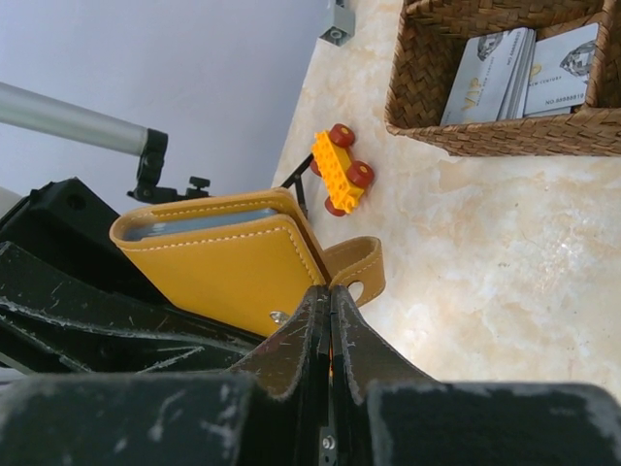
Nearer to camera: the spot at x=402, y=95, or the spot at x=283, y=245? -> the spot at x=283, y=245
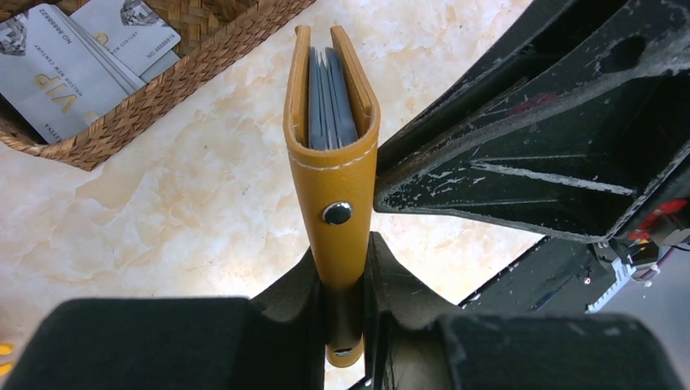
Nearer to camera: the spot at x=317, y=242, or the spot at x=487, y=59? -> the spot at x=317, y=242
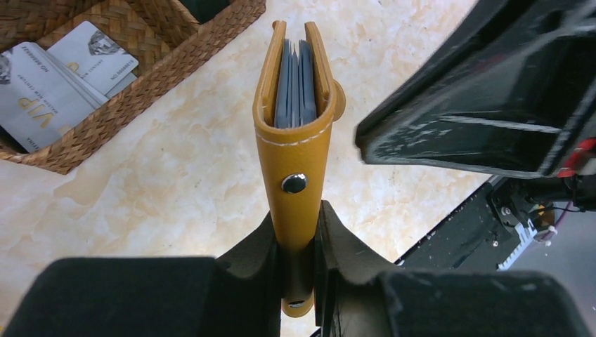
Nearer to camera: the spot at x=561, y=246, or the spot at x=232, y=227? -> the spot at x=232, y=227
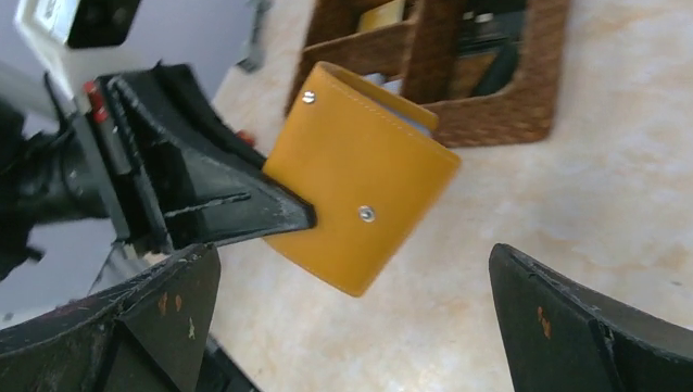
Nearer to camera: the spot at x=67, y=191, or the spot at x=287, y=274? -> the spot at x=67, y=191
